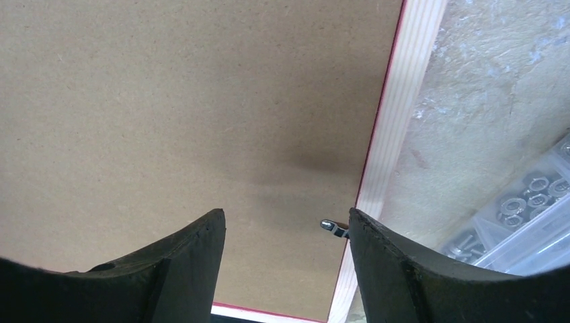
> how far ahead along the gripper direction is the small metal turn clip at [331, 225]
1.5 cm
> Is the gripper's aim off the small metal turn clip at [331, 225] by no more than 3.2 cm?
nope
